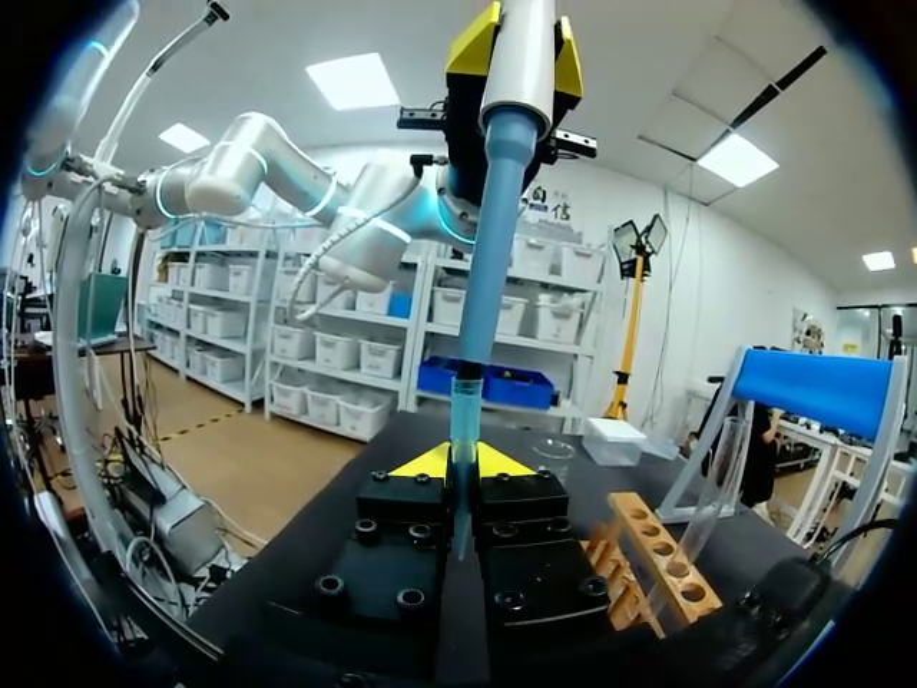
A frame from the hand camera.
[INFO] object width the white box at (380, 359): 29.4 centimeters.
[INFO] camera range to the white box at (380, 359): 196.8 centimeters.
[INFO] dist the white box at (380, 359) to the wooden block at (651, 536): 192.7 centimeters.
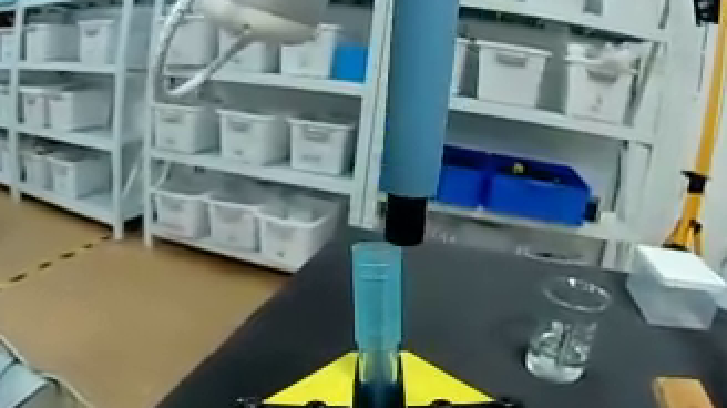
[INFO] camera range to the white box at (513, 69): 173.7 centimeters.
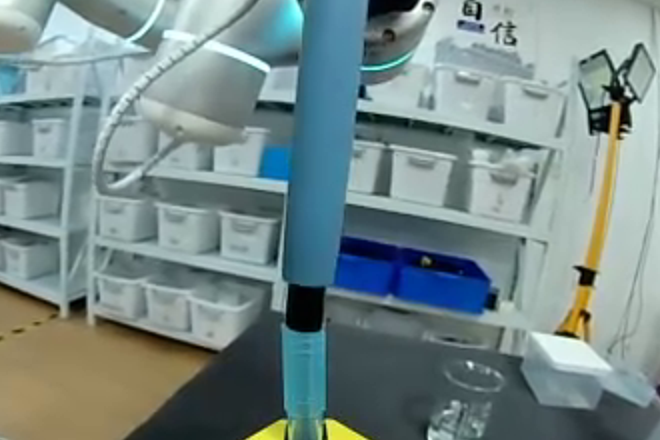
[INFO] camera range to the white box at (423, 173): 174.9 centimeters.
